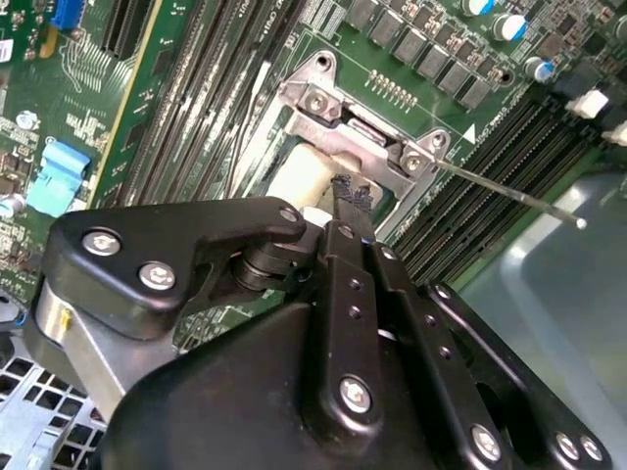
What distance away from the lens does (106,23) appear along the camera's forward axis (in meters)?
0.14

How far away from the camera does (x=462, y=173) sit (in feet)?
0.46

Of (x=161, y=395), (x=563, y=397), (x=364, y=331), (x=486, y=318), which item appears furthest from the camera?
(x=486, y=318)

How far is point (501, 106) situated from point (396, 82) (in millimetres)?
43

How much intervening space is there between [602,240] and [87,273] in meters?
0.17

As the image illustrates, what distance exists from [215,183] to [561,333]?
151mm

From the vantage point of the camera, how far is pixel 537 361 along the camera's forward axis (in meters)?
0.15

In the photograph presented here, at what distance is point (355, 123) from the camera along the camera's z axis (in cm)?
15.2

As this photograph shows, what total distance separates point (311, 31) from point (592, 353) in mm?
150

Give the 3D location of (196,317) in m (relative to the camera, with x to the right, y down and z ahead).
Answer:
(-0.064, 0.047, 0.216)

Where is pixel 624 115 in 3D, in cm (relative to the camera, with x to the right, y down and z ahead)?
(11.1, -4.2, 13.7)

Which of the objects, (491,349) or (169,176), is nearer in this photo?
(491,349)

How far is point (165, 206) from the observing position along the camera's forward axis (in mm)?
89

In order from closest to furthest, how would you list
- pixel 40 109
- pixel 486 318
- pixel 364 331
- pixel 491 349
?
1. pixel 364 331
2. pixel 491 349
3. pixel 40 109
4. pixel 486 318

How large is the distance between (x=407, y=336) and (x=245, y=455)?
48 millimetres

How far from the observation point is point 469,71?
0.456 feet

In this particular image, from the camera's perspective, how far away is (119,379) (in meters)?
0.06

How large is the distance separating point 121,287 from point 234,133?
106mm

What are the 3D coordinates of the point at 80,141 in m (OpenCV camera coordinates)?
(-0.098, -0.039, 0.164)

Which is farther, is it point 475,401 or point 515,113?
point 515,113

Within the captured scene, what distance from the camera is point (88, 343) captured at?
66 millimetres

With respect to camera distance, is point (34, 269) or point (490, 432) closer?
point (490, 432)

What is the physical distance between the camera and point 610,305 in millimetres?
135
